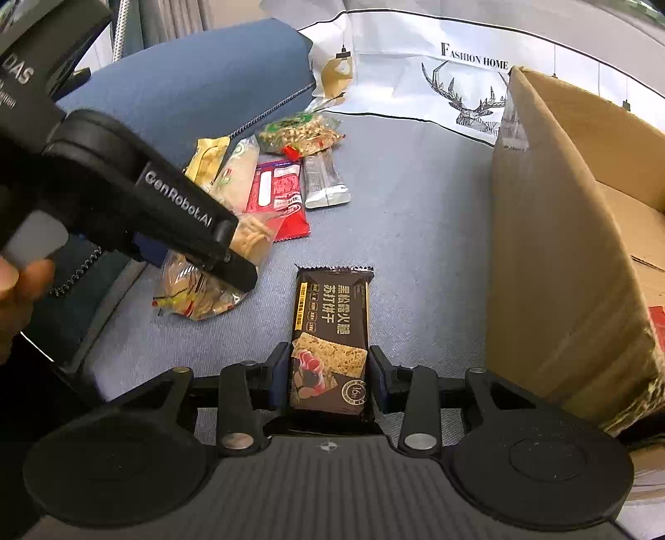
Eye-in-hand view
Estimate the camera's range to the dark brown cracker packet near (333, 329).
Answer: 0.149m.
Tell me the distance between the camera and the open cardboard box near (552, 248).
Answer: 0.104m.
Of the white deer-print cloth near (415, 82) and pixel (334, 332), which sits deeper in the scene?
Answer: The white deer-print cloth near (415, 82).
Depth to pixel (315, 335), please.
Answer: 0.147m.
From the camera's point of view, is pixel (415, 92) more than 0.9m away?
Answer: No.
